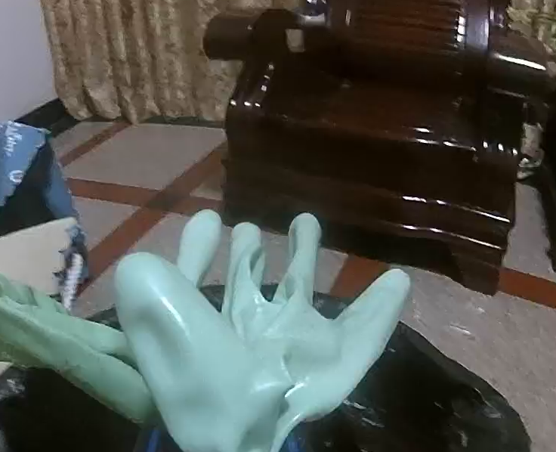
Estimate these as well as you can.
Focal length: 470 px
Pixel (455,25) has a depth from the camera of 1.38 m.
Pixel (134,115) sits 2.32 m from the camera.
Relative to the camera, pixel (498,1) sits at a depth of 1.27 m.
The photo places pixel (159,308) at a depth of 0.10 m.
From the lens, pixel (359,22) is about 1.51 m away.
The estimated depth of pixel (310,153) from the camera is 1.17 m.
